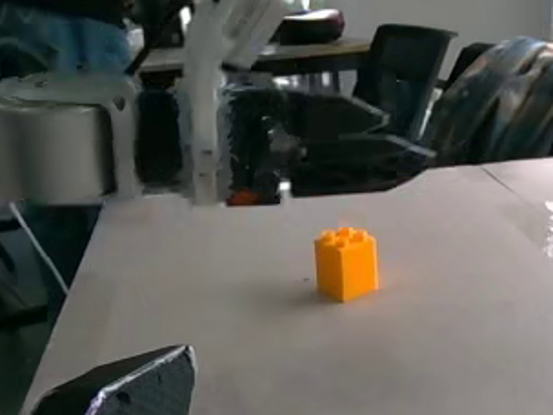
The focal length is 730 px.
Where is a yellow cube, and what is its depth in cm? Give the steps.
Position in the image: (344, 261)
Edge pixels: (345, 227), (348, 300)
Size in the image = sqrt((348 - 345)^2 + (300 - 227)^2) = 73 px
True size ≈ 4.9 cm
Depth = focal length * true size / size in the image = 730 * 4.9 / 73 = 49.0 cm
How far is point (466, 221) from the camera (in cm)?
62.1
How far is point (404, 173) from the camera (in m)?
0.40
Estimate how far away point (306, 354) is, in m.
0.43
